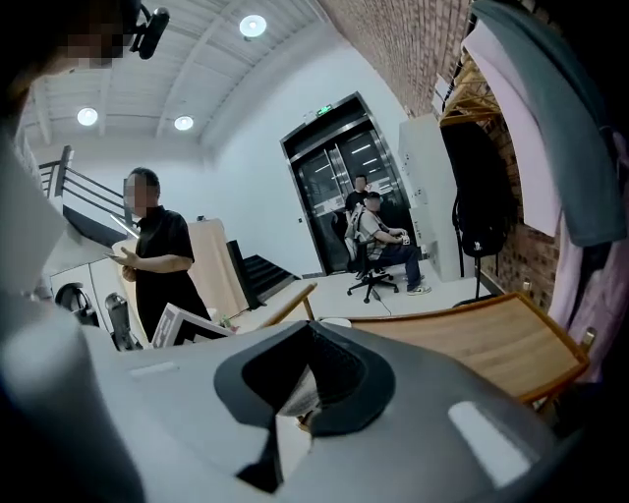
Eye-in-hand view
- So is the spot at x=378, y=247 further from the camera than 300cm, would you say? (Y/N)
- N
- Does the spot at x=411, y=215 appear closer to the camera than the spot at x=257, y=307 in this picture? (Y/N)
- Y
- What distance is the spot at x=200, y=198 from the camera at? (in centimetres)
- 374cm
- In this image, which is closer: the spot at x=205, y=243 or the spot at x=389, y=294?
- The spot at x=389, y=294
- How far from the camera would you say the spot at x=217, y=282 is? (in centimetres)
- 228cm
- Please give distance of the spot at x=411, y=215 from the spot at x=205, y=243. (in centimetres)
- 298cm
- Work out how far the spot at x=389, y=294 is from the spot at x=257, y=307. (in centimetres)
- 225cm
